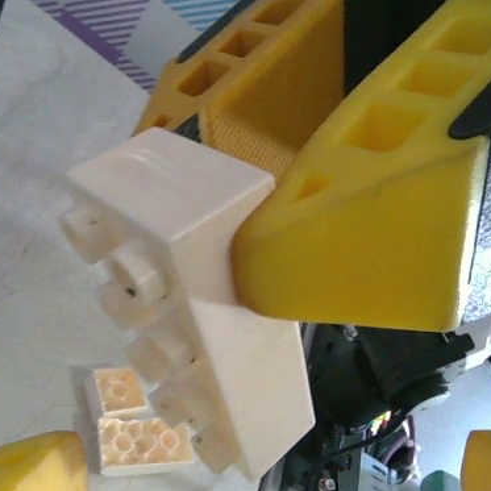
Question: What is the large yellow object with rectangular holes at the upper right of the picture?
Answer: It is a finger of the gripper.

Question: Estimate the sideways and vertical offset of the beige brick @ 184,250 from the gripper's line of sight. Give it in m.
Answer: Left: 0.012 meters; up: 0.043 meters

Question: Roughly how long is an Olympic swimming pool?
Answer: An Olympic swimming pool is 50 metres long.

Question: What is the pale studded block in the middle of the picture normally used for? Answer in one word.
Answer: Building

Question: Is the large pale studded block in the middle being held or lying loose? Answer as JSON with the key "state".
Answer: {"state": "held"}

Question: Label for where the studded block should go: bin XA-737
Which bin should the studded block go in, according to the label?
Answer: Bin XA-737

